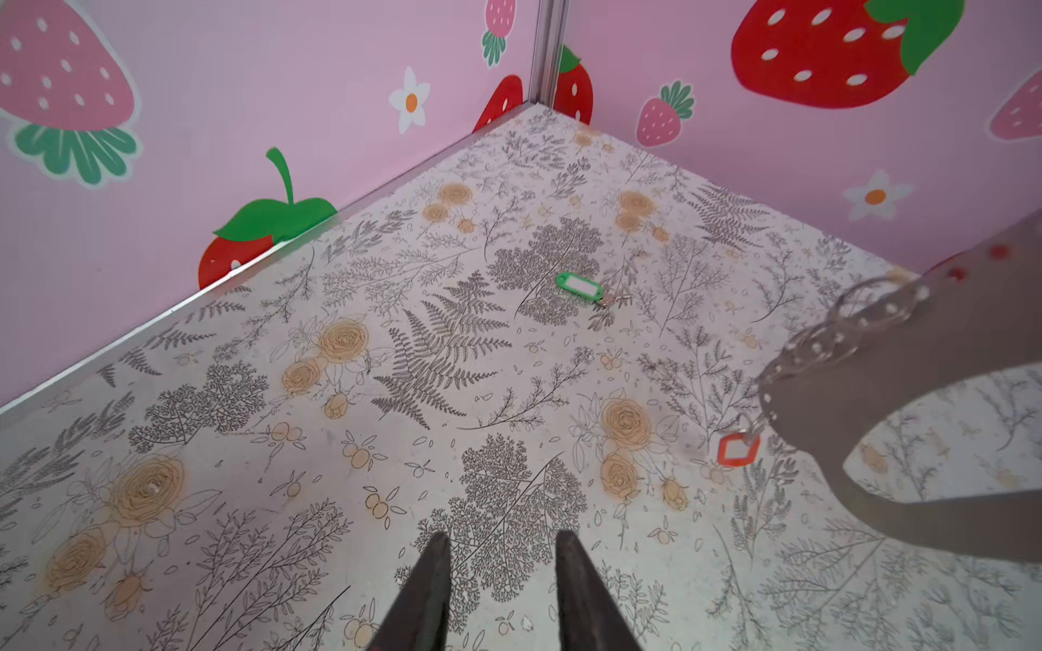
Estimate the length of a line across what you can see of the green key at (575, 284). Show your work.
Real size ≈ 4.9 cm
Endpoints: (556, 276), (603, 296)
Size in pixels = sqrt((603 - 556)^2 + (296 - 276)^2) = 51 px
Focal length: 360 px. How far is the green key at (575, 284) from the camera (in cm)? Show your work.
Distance = focal length * real size / size in pixels = 360 * 4.9 / 51 = 34.6 cm
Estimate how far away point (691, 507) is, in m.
0.26
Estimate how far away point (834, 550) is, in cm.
24.9
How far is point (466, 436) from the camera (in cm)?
27.0
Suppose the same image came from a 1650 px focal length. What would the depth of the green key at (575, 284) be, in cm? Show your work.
Distance = focal length * real size / size in pixels = 1650 * 4.9 / 51 = 158.5 cm
